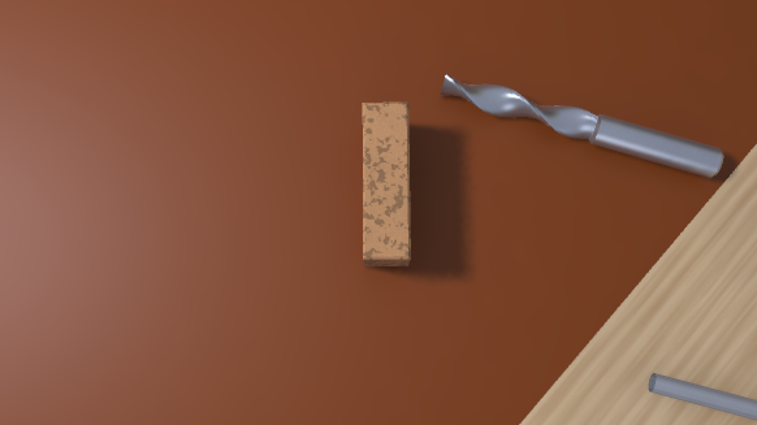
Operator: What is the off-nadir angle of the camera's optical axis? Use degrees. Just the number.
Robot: 9
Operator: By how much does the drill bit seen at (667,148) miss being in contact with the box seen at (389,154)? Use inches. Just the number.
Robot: 0.6
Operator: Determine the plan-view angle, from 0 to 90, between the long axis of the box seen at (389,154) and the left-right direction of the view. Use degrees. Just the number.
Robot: 90
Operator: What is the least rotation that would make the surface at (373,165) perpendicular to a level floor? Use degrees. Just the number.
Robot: 90
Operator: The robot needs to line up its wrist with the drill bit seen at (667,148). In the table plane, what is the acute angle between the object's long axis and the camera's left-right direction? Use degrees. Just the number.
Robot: 17
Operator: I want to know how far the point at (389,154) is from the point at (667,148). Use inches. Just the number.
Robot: 3.8
